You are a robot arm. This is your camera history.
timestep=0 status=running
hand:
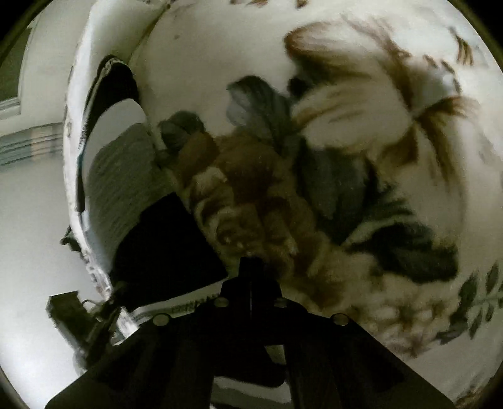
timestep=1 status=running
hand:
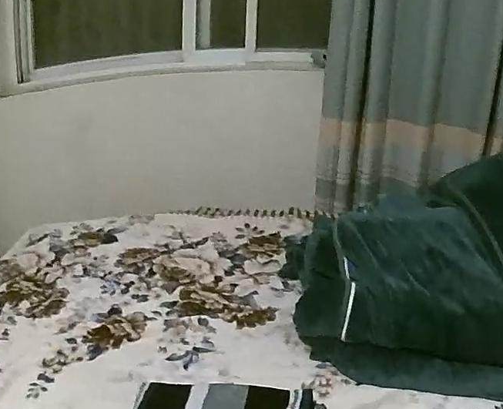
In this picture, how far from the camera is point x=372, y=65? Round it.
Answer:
From the viewpoint of this photo, point x=372, y=65 is 145 cm away.
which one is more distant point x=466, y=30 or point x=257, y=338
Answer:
Of point x=466, y=30 and point x=257, y=338, the more remote from the camera is point x=466, y=30.
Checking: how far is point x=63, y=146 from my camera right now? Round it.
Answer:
Point x=63, y=146 lies at roughly 173 cm from the camera.
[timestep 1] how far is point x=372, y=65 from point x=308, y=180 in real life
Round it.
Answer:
The estimated distance from point x=372, y=65 to point x=308, y=180 is 48 cm.
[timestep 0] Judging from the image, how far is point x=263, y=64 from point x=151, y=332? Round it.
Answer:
The direct distance between point x=263, y=64 and point x=151, y=332 works out to 18 cm.
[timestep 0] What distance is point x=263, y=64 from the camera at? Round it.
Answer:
The distance between the camera and point x=263, y=64 comes out to 12 cm.
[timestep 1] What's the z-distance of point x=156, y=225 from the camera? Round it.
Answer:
The depth of point x=156, y=225 is 151 cm.
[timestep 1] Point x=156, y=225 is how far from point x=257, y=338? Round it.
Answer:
In the real scene, point x=257, y=338 and point x=156, y=225 are separated by 66 cm, point to point.
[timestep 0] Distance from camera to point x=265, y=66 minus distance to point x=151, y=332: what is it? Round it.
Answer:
The camera's distance to point x=265, y=66 is greater than its distance to point x=151, y=332 by 6 cm.
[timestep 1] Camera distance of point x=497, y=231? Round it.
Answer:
Point x=497, y=231 has a depth from the camera of 95 cm.
